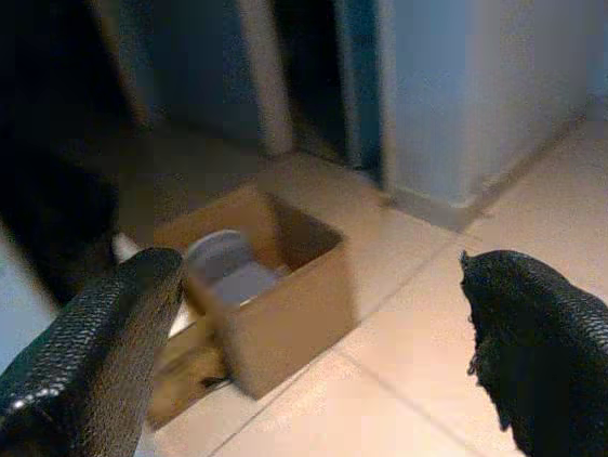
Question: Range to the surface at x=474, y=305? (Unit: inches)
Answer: 4.0

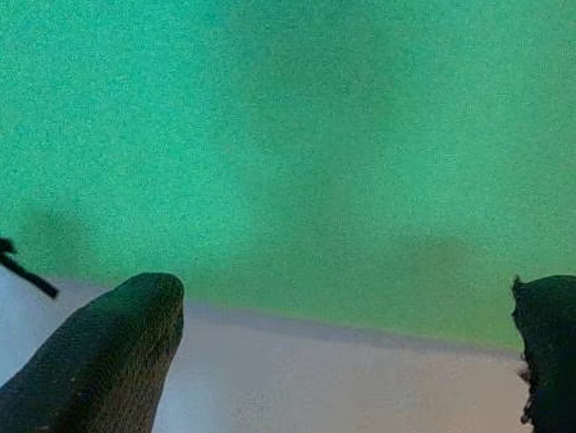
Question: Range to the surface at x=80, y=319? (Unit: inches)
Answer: 3.2

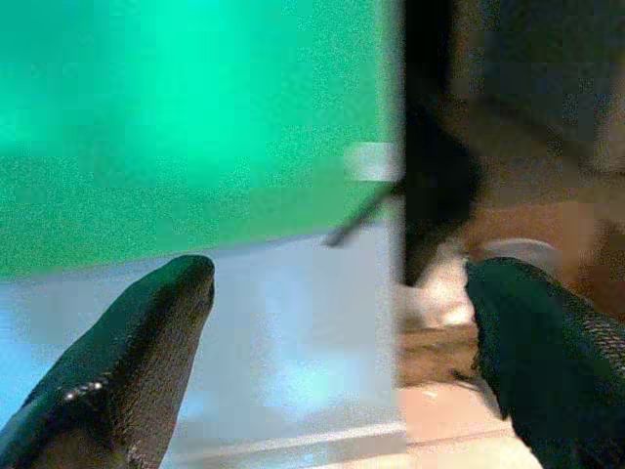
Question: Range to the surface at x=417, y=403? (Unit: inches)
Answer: 33.4

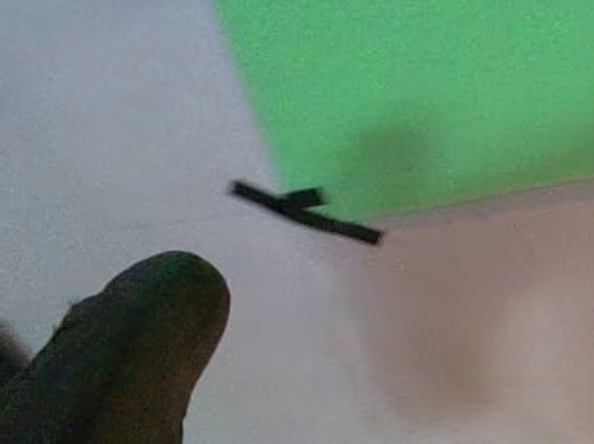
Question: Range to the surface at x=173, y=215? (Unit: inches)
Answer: 20.4

